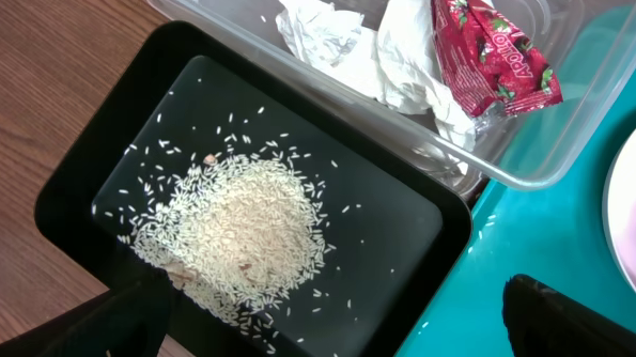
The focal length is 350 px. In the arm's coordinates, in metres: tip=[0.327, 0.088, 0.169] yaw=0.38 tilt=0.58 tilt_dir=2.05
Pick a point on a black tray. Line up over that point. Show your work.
Black tray: at (179, 43)
Going straight down, the gripper lands at: (354, 236)
Gap right in the image ≈ -0.139 m
Gap up in the image ≈ 0.151 m
Image right, in the arm's axes = (cos(yaw), sin(yaw)) = (cos(0.38), sin(0.38)) = (0.929, 0.371)
Image up, in the arm's axes = (-sin(yaw), cos(yaw)) = (-0.371, 0.929)
Move = gap right * image right + gap up * image up = -0.139 * (0.929, 0.371) + 0.151 * (-0.371, 0.929) = (-0.185, 0.089) m
New position = tip + move = (0.327, 0.088) + (-0.185, 0.089) = (0.142, 0.177) m
Distance to move = sqrt((-0.185)^2 + 0.089^2) = 0.205 m
Lined up to begin with (within 0.02 m)? 0.205 >= 0.02, so no
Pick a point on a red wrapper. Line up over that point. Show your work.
Red wrapper: at (496, 70)
Going straight down, the gripper lands at: (354, 236)
Gap right in the image ≈ 0.088 m
Gap up in the image ≈ 0.106 m
Image right, in the arm's axes = (cos(yaw), sin(yaw)) = (cos(0.38), sin(0.38)) = (0.929, 0.371)
Image up, in the arm's axes = (-sin(yaw), cos(yaw)) = (-0.371, 0.929)
Move = gap right * image right + gap up * image up = 0.088 * (0.929, 0.371) + 0.106 * (-0.371, 0.929) = (0.042, 0.131) m
New position = tip + move = (0.327, 0.088) + (0.042, 0.131) = (0.369, 0.219) m
Distance to move = sqrt(0.042^2 + 0.131^2) = 0.138 m
Lined up to begin with (within 0.02 m)? 0.138 >= 0.02, so no
